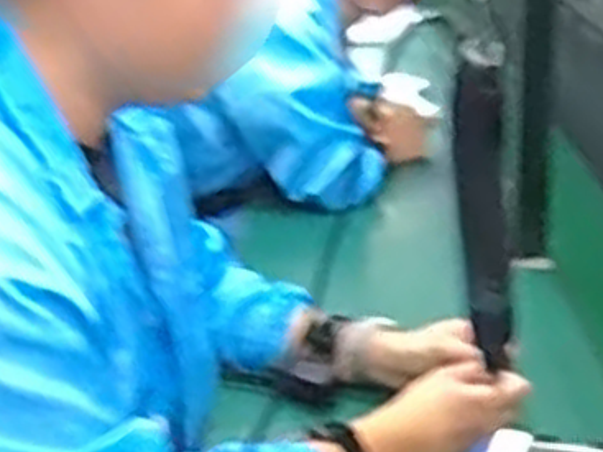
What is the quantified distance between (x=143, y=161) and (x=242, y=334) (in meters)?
0.247

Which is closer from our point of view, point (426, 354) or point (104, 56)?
point (104, 56)

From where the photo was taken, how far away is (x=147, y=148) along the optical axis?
3.633ft

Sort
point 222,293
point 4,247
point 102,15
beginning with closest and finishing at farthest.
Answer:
point 4,247
point 102,15
point 222,293

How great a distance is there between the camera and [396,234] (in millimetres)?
1723

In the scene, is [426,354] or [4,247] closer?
[4,247]

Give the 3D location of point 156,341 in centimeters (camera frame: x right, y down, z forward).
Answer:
(-12.4, 9.9, 100.1)

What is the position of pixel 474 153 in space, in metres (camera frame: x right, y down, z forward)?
(0.108, -0.045, 0.734)

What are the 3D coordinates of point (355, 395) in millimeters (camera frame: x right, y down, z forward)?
(54, 169, 1160)

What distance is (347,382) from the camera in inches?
45.56

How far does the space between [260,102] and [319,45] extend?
0.139 m

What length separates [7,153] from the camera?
2.786ft

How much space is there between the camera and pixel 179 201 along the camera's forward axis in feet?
3.894

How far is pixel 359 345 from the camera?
1152mm

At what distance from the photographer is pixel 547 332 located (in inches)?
56.13

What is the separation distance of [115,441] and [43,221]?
0.550 ft

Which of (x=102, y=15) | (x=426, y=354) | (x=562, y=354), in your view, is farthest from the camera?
(x=562, y=354)

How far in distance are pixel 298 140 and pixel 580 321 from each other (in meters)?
0.525

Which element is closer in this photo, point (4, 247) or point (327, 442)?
point (4, 247)

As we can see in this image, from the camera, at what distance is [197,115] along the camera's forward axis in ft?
5.819

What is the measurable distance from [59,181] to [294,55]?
870 millimetres

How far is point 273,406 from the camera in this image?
1.172 meters

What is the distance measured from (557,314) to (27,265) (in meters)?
0.820
